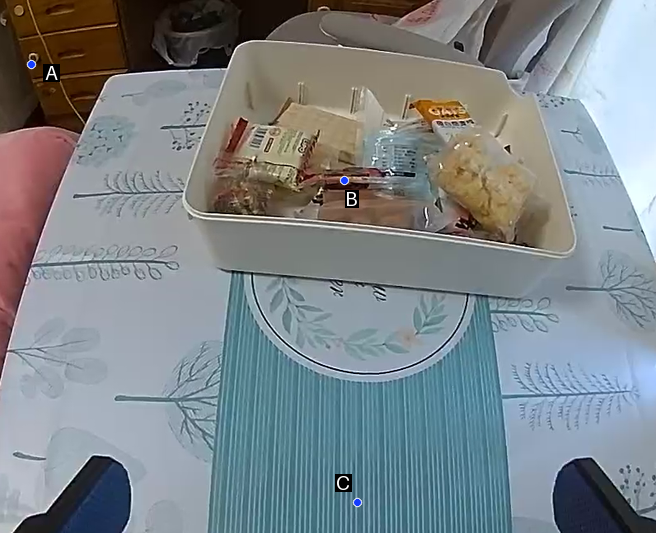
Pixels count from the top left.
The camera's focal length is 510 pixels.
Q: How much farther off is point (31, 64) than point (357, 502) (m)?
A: The gap is 0.873 meters.
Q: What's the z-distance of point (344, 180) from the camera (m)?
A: The depth is 0.434 meters.
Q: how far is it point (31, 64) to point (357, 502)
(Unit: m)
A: 1.466 meters
